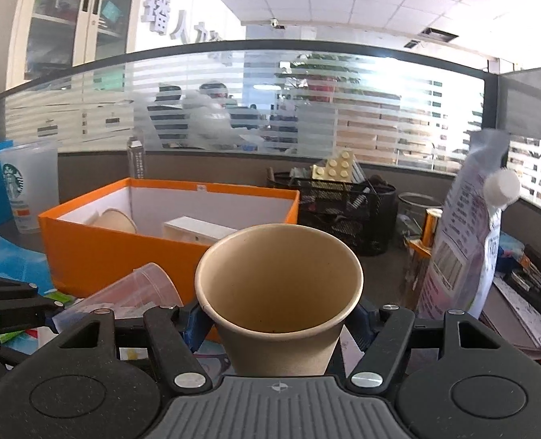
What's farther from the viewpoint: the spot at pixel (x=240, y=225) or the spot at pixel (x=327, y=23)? The spot at pixel (x=327, y=23)
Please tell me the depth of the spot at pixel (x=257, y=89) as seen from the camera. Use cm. Approximately 50.9 cm
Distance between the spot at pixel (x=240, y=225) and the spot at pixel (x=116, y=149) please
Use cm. Approximately 38.5 cm
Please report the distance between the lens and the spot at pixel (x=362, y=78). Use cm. Approximately 46.9 cm
